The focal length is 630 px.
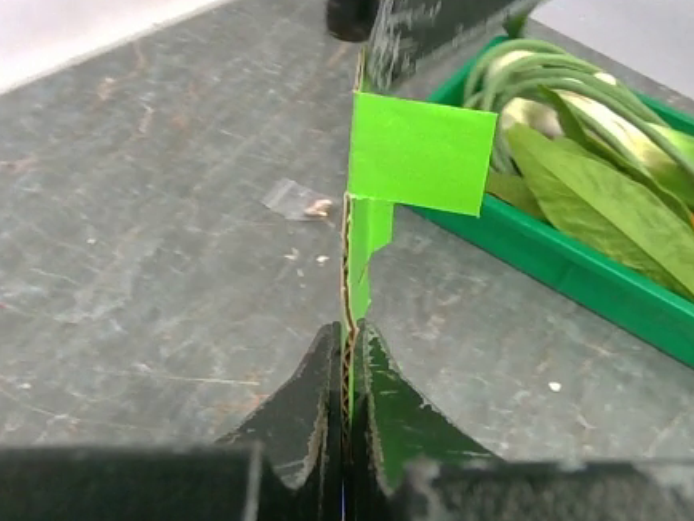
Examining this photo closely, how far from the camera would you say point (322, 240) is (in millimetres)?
522

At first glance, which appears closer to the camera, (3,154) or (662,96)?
(3,154)

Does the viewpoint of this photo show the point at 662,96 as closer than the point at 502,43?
No

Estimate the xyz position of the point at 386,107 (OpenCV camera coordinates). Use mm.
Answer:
(8, -30, 123)

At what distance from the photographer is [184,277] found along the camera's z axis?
0.484 meters

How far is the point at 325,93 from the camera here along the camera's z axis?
651 millimetres

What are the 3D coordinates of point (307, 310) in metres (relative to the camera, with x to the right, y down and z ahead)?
(-0.030, 0.038, 0.477)

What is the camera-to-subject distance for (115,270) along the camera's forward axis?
0.480 metres

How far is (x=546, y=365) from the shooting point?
0.468 meters

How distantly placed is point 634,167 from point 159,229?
1.257 ft

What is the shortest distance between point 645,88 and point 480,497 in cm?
82.7

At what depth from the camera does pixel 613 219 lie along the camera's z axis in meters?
0.445

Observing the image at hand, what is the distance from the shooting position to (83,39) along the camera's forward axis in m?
0.658

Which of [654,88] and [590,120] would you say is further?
[654,88]

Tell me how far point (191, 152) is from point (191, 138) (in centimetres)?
2.1

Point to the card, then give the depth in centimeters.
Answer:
[414,157], 12.3 centimeters

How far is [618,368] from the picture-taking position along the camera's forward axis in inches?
18.61

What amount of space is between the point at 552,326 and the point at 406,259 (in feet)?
0.418
